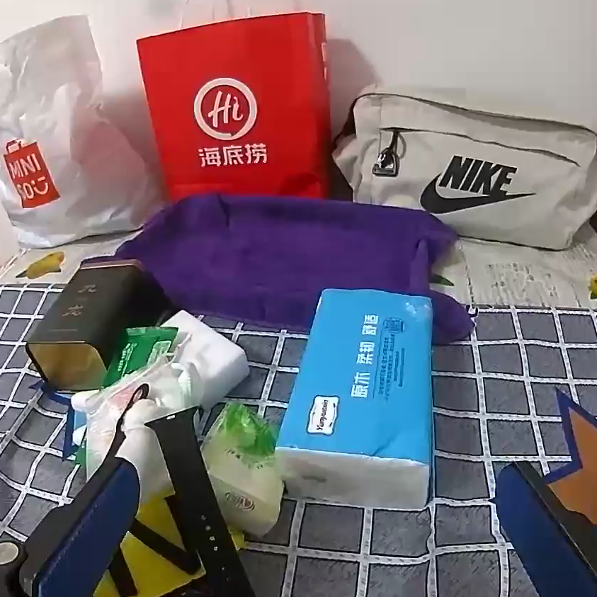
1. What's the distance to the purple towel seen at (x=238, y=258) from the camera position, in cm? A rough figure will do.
The purple towel seen at (x=238, y=258) sits about 49 centimetres away.
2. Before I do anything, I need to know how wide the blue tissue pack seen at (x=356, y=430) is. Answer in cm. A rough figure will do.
Something like 9 centimetres.
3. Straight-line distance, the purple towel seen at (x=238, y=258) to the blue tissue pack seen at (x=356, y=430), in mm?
Close to 314 millimetres.
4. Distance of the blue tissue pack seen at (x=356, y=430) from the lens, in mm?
Approximately 239 millimetres.
